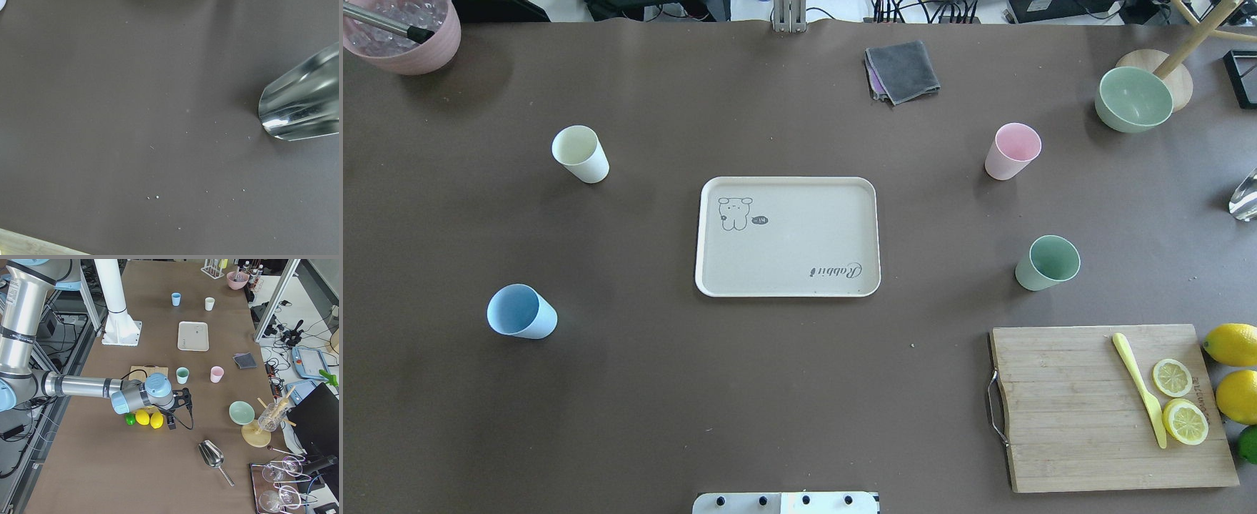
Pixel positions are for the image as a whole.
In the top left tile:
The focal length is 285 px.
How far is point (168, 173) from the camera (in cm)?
35.3
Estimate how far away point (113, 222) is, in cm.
35.0
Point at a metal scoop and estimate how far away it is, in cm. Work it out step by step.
Pixel: (313, 99)
Edge pixels: (307, 59), (320, 135)
Size in the image = √((320 - 307)² + (135 - 59)²) = 77 px
True size ≈ 8.7 cm
Depth = focal length × true size / size in the image = 285 × 8.7 / 77 = 32.2 cm
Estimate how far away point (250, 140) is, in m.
0.349
